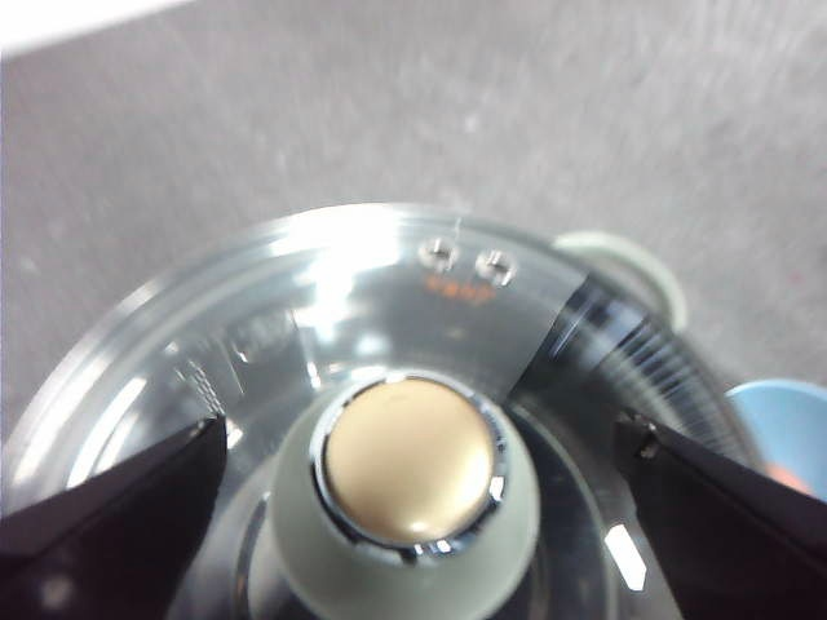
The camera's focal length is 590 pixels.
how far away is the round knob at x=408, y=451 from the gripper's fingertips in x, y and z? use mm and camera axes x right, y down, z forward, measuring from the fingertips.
(-3, 5, 1)

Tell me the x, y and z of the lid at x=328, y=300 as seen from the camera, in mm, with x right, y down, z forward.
(-39, -4, 240)

